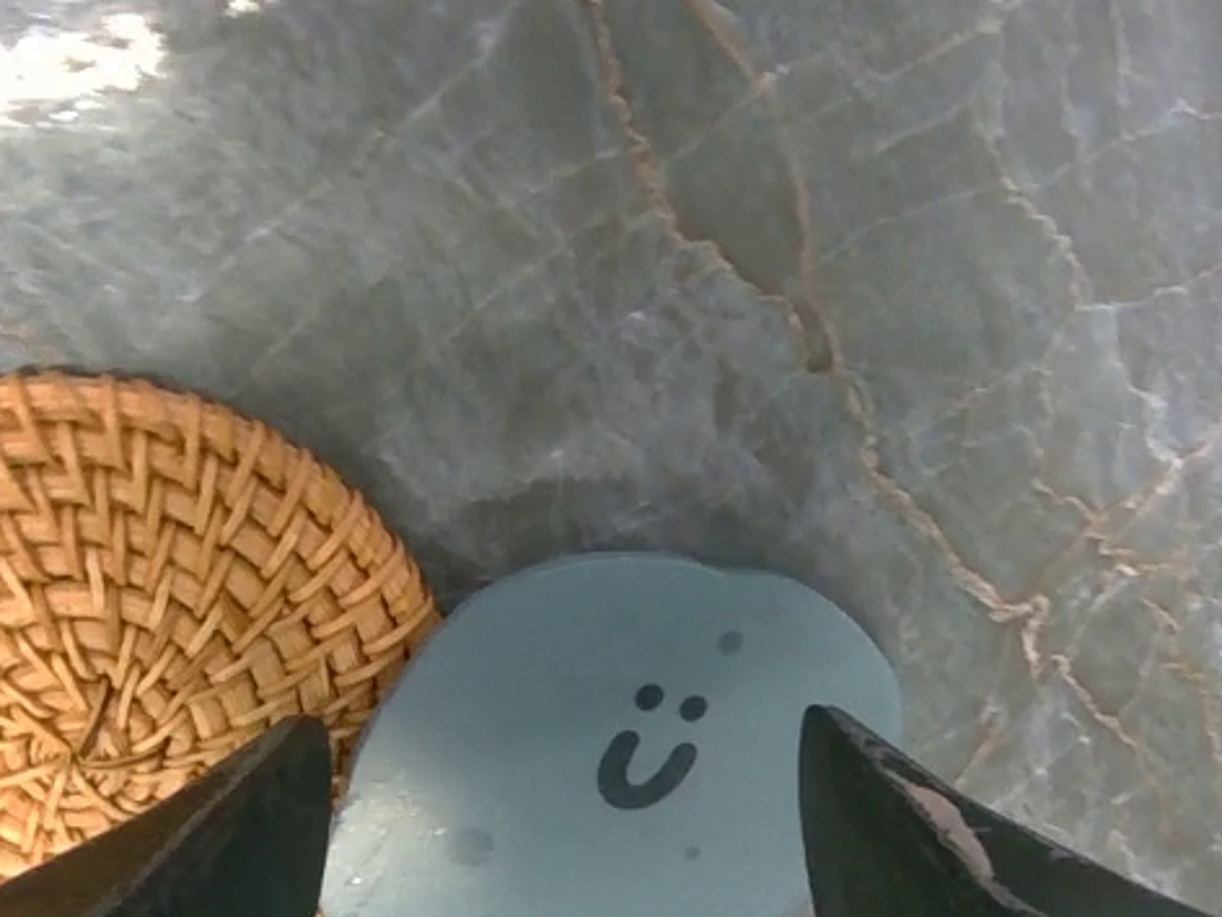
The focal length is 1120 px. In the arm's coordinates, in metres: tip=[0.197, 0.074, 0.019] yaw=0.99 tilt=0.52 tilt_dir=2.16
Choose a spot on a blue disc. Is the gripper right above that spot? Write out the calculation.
Blue disc: at (568, 871)
Spot straight below the gripper: (546, 707)
Error right in the picture ≈ 0.003 m
Error up in the picture ≈ -0.028 m
Picture right, in the arm's axes = (cos(yaw), sin(yaw)) = (cos(0.99), sin(0.99)) = (0.549, 0.836)
Picture up, in the arm's axes = (-sin(yaw), cos(yaw)) = (-0.836, 0.549)
Move = error right · picture right + error up · picture up = 0.003 · (0.549, 0.836) + (-0.028) · (-0.836, 0.549) = (0.025, -0.013) m
Goal = tip + move = (0.197, 0.074) + (0.025, -0.013) = (0.222, 0.061) m
Distance to move = √(0.025² + (-0.013)²) = 0.028 m
Lined up (within 0.02 m)? 0.028 ≥ 0.02, so no
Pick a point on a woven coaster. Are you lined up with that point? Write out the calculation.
Woven coaster: at (42, 578)
Spot straight below the gripper: (546, 707)
Error right in the picture ≈ -0.061 m
Error up in the picture ≈ 0.026 m
Picture right, in the arm's axes = (cos(yaw), sin(yaw)) = (cos(0.99), sin(0.99)) = (0.549, 0.836)
Picture up, in the arm's axes = (-sin(yaw), cos(yaw)) = (-0.836, 0.549)
Move = error right · picture right + error up · picture up = -0.061 · (0.549, 0.836) + 0.026 · (-0.836, 0.549) = (-0.055, -0.037) m
Goal = tip + move = (0.197, 0.074) + (-0.055, -0.037) = (0.142, 0.037) m
Distance to move = √((-0.055)² + (-0.037)²) = 0.066 m
Lined up (within 0.02 m)? 0.066 ≥ 0.02, so no
